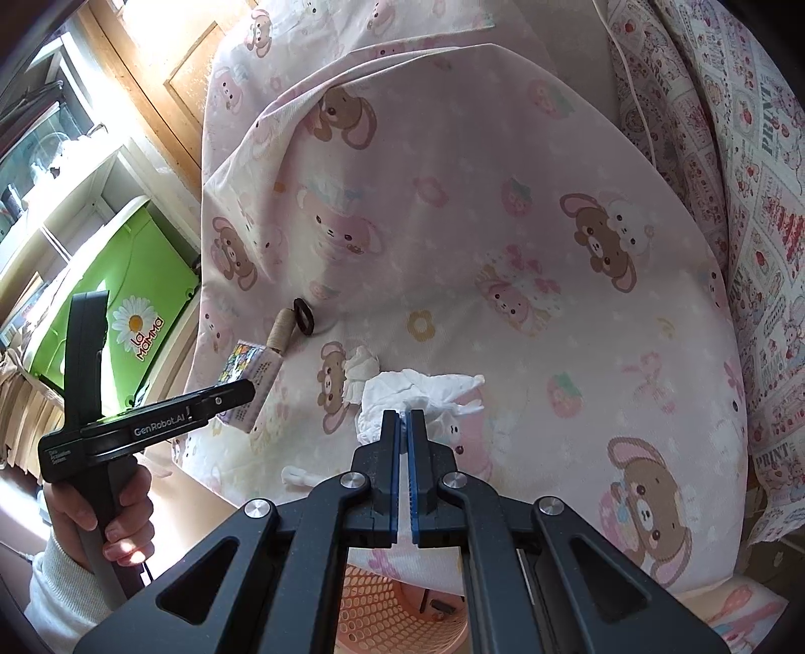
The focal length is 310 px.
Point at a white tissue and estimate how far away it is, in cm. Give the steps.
Location: (365, 366)
Endpoints: (343, 398), (371, 352)
Apparent size = √((371 − 343)² + (398 − 352)²) = 54 px
Real size ≈ 4.5 cm
Depth = focal length × real size ÷ apparent size = 310 × 4.5 ÷ 54 = 25.8 cm
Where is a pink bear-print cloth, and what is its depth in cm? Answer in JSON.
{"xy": [451, 210], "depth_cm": 21.0}
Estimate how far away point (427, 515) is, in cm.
7.0
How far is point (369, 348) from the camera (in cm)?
28.0
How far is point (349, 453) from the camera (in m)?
0.221
